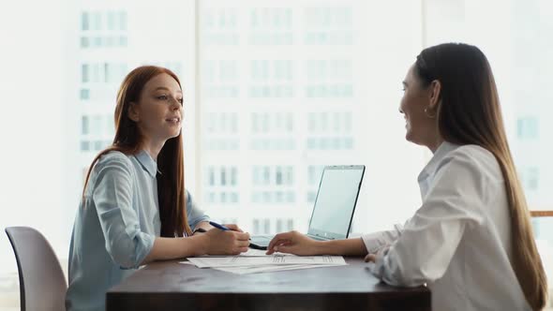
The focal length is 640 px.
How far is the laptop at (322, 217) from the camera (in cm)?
199.0
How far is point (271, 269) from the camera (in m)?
1.418
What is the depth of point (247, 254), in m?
1.707
